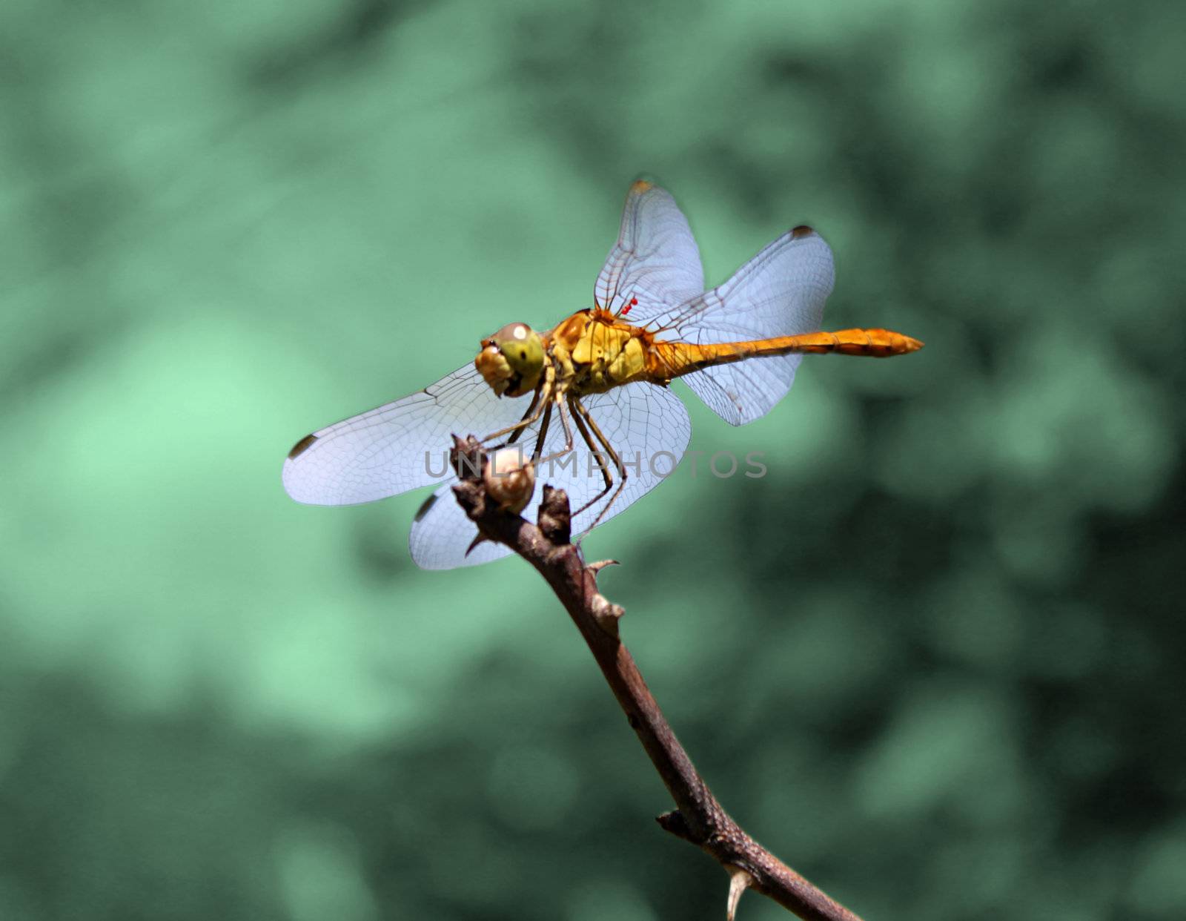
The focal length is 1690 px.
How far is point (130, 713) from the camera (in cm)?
18.6
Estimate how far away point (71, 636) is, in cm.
18.8
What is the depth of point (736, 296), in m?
0.155
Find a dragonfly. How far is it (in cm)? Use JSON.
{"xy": [597, 383], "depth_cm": 14.1}
